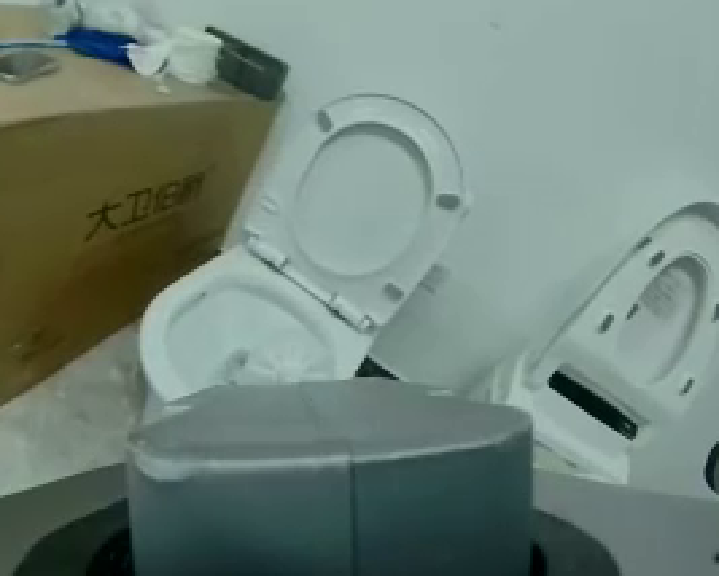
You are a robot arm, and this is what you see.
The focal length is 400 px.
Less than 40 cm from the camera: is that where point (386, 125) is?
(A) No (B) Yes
(A)
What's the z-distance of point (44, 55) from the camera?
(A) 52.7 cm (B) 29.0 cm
(A)
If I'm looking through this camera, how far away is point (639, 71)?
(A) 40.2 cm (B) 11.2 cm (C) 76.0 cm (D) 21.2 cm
(C)
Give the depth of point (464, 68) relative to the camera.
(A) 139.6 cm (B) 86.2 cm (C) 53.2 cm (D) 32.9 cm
(B)
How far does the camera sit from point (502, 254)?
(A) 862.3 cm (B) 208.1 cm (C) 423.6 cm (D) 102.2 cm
(D)
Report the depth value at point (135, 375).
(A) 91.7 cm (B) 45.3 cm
(A)
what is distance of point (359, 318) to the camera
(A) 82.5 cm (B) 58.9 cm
(A)
